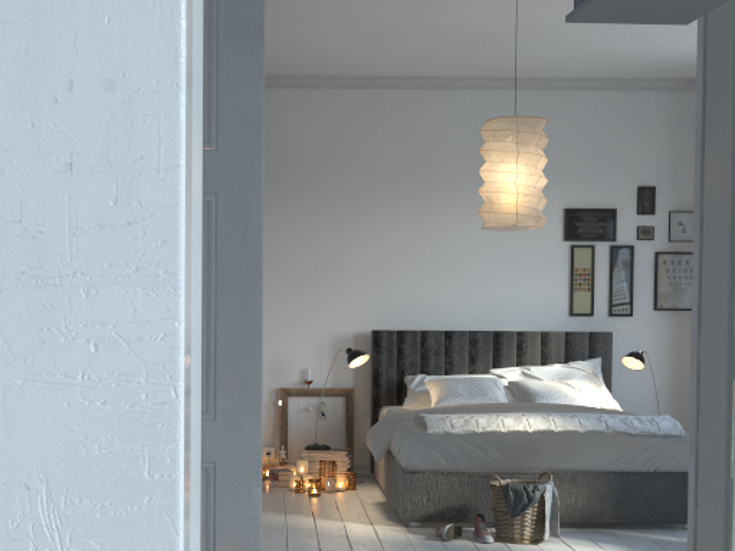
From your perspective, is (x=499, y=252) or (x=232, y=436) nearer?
(x=232, y=436)

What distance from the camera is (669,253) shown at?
9.25m

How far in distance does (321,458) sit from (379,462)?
1.34ft

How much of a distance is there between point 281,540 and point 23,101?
6.24m

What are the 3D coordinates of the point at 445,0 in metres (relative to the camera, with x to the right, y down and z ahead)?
(0.40, -1.44, 6.90)

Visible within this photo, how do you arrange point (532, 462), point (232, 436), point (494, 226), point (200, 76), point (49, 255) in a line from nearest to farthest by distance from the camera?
point (49, 255)
point (200, 76)
point (232, 436)
point (494, 226)
point (532, 462)

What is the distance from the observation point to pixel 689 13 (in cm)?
235

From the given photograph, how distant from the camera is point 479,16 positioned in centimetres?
727

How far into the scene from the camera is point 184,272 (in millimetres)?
386

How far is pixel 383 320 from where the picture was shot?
9103 millimetres

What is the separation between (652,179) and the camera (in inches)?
365

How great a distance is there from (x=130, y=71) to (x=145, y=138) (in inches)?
0.8

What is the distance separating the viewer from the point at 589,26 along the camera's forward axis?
297 inches

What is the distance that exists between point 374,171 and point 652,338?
2305 mm

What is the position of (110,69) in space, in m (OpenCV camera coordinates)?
(-0.08, -0.06, 0.38)

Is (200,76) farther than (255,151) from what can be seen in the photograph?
No

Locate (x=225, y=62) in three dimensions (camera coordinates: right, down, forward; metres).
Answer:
(-0.38, -0.56, 3.40)

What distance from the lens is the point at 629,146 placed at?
927cm

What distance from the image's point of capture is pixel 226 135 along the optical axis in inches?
134

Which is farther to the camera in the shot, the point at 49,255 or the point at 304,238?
the point at 304,238

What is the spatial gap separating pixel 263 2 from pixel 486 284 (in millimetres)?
5918

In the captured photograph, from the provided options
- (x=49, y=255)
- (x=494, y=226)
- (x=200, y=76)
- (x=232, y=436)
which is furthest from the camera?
(x=494, y=226)

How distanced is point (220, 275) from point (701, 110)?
59.6 inches
